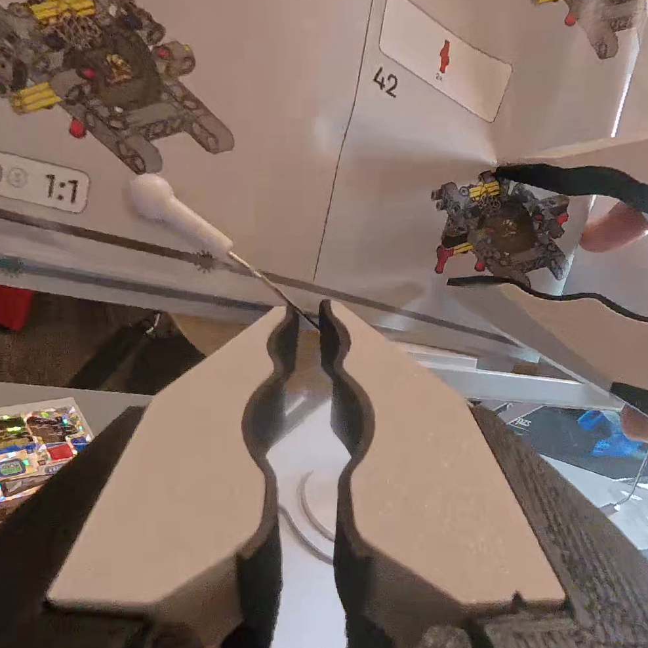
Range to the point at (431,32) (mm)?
It's about 164 mm away.

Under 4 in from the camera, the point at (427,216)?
No.

